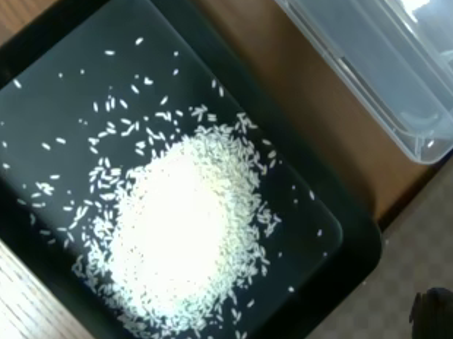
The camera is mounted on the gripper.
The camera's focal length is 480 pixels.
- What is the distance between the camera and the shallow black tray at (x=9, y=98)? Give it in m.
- Maybe 0.324 m.
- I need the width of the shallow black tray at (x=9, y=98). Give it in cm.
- 20.0 cm or so.
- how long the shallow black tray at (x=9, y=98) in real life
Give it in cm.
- It measures roughly 28.7 cm.
